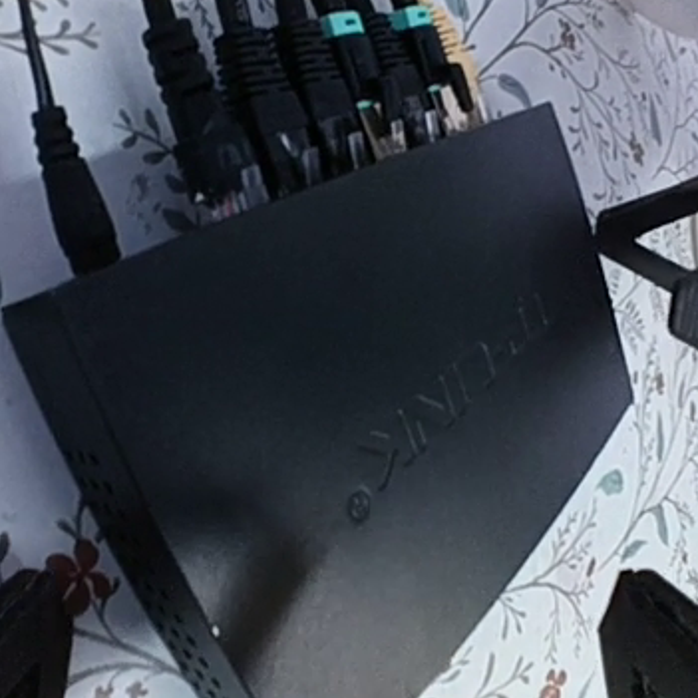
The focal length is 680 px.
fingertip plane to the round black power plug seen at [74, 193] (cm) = 3.2
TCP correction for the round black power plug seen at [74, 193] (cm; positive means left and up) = [4.0, 5.5]
